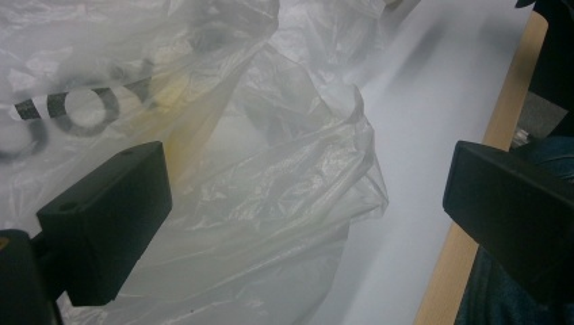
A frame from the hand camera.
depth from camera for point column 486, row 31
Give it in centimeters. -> 41.1 centimeters.
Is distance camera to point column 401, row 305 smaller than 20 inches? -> yes
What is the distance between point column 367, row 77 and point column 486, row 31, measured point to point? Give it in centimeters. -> About 23.8 centimeters, straight-line.
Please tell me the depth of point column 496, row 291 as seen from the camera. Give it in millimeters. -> Its depth is about 253 millimeters.
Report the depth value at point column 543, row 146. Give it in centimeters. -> Somewhere near 35.5 centimeters.
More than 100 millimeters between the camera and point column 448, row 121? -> yes
